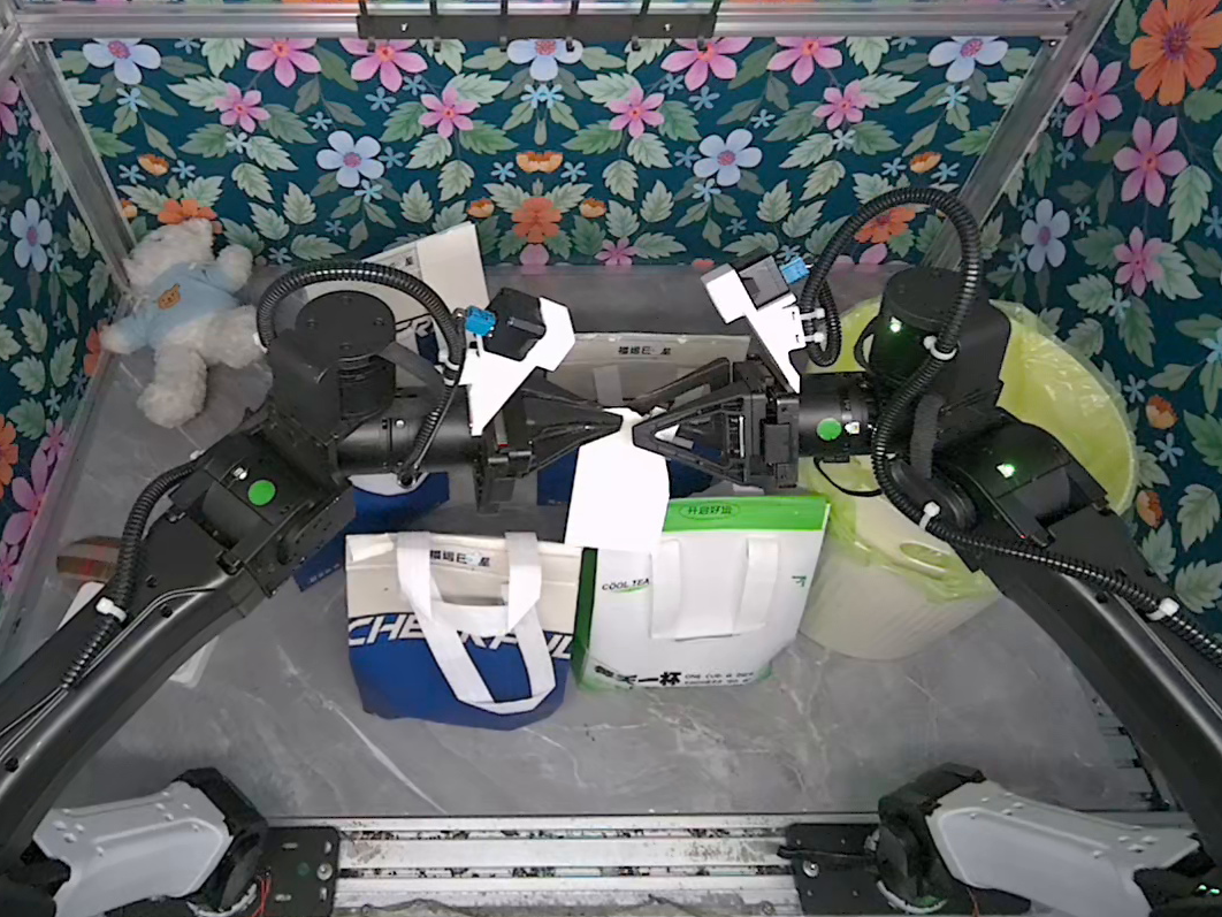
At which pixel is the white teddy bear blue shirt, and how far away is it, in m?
(182, 306), 1.071 m
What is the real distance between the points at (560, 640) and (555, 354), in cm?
33.6
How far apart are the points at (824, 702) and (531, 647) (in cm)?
35.8
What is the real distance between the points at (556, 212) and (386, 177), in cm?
24.0
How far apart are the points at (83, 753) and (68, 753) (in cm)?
1.1
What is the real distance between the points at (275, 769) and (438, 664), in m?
0.246
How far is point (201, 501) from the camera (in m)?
0.478
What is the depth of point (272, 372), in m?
0.471
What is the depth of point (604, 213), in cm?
118.9
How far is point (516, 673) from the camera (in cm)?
71.2
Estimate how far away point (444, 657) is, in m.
0.702
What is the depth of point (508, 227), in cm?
121.5
